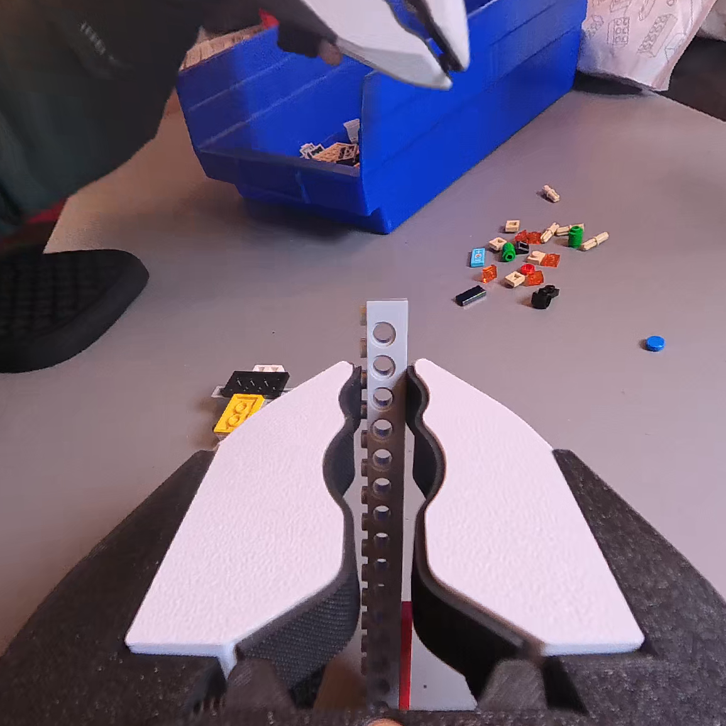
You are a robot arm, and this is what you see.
In camera coordinates, the point at (415, 671) has a depth of 16.0 cm.
The point at (462, 189) appears at a camera distance of 39.1 cm.
From the viewpoint of this photo, the point at (383, 627) is 13.3 cm away.
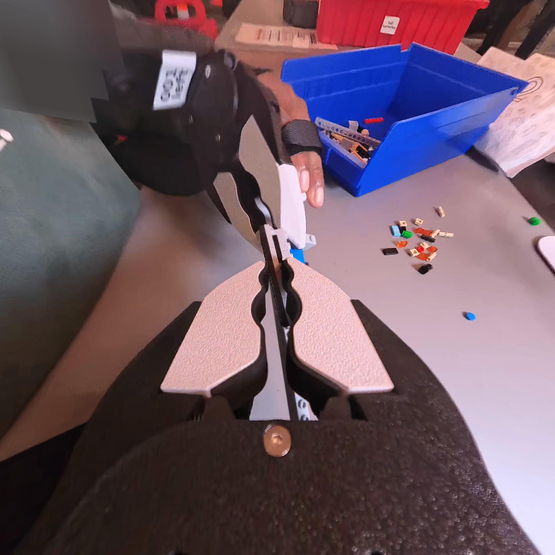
In camera coordinates, the point at (525, 401) has a depth of 19.3 cm.
The point at (85, 234) appears at a camera distance of 20.4 cm.
From the viewpoint of this photo, the point at (502, 492) is 16.0 cm away.
